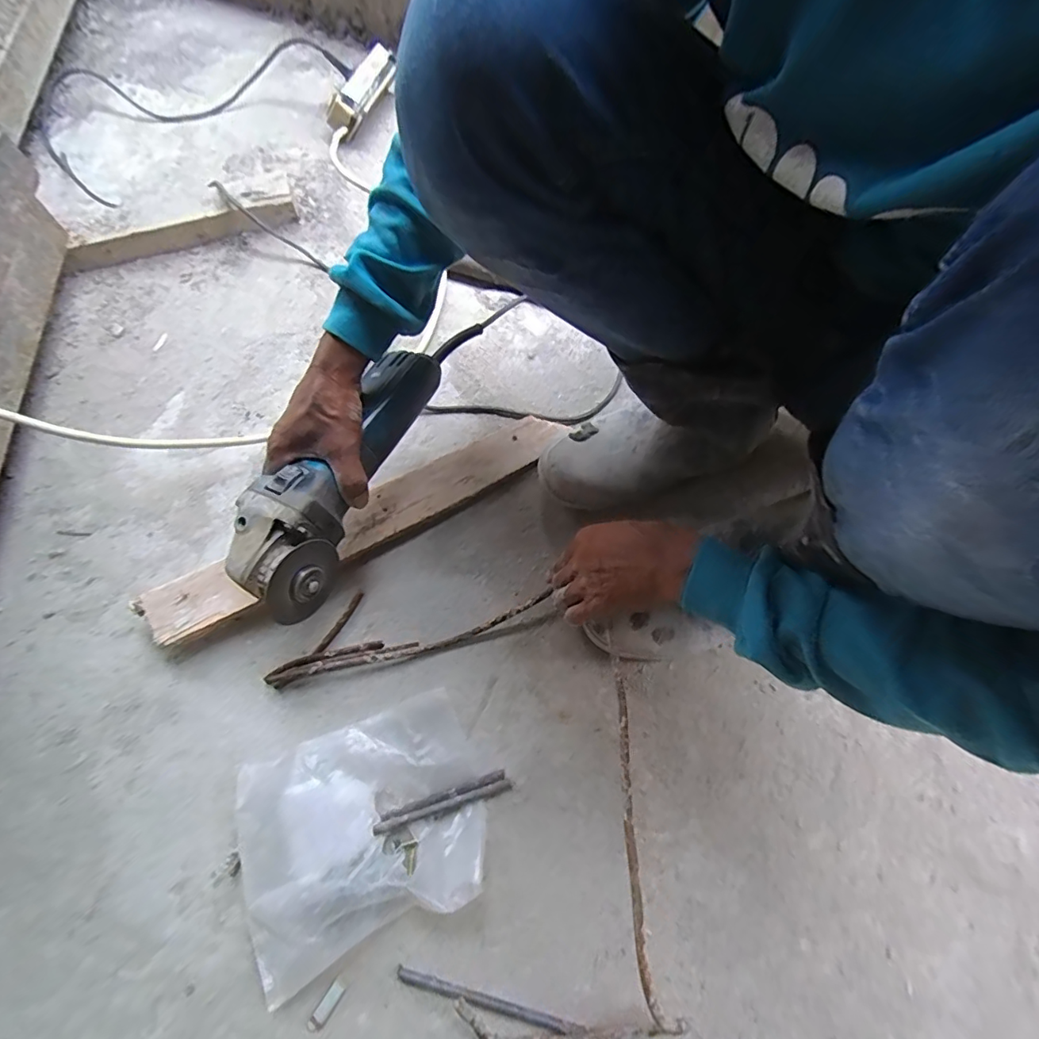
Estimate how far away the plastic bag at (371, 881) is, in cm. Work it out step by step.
Endpoints: (241, 867), (493, 765)
Physical span: about 23.0 cm
Span in pixels = sqrt((493 - 241)^2 + (867 - 765)^2) = 272 px
Focal length: about 500 px
Distance = focal length * physical span / span in pixels = 500 * 23.0 / 272 = 42.3 cm
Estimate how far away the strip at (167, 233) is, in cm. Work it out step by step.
Endpoints: (64, 263), (294, 206)
Physical span: about 33.1 cm
Span in pixels = sqrt((294 - 64)^2 + (263 - 206)^2) = 237 px
Distance = focal length * physical span / span in pixels = 500 * 33.1 / 237 = 69.8 cm
